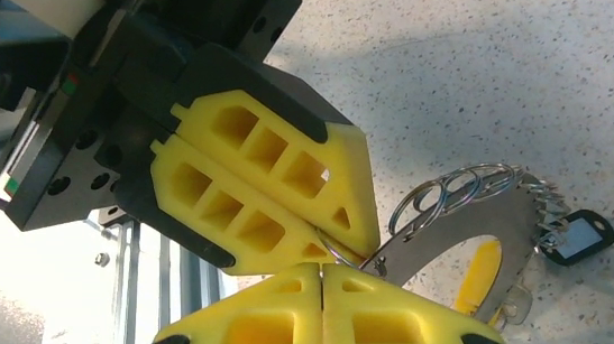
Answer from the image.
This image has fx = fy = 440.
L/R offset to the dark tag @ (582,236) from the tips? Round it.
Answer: 14 cm to the right.
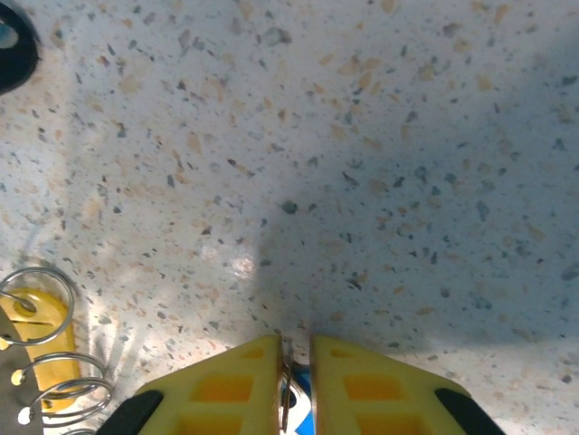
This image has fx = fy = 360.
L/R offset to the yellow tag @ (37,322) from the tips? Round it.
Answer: 8 cm to the left.
